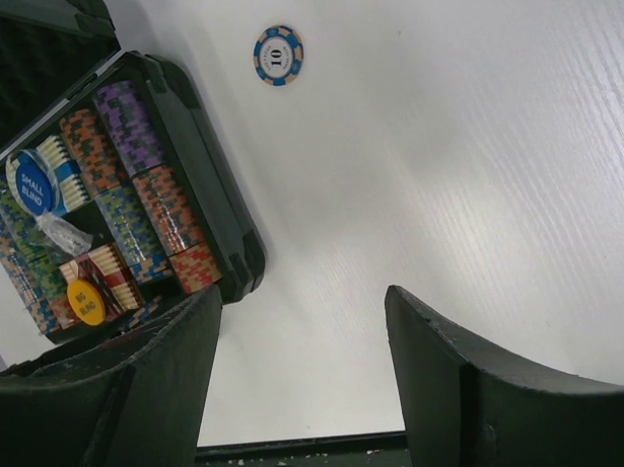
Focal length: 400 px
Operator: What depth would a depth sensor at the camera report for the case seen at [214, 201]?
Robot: Roughly 12.5 in.
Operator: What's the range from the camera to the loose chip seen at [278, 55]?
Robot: I'd estimate 11.6 in.
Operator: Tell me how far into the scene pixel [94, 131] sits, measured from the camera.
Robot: Pixel [94, 131] sits about 12.7 in away.
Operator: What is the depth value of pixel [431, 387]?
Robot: Looks like 3.7 in.
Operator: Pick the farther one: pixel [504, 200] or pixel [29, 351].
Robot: It's pixel [29, 351].
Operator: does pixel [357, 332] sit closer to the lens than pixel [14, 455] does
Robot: nope
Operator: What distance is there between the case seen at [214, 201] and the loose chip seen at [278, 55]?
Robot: Around 4.8 in.
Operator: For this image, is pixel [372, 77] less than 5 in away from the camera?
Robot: nope
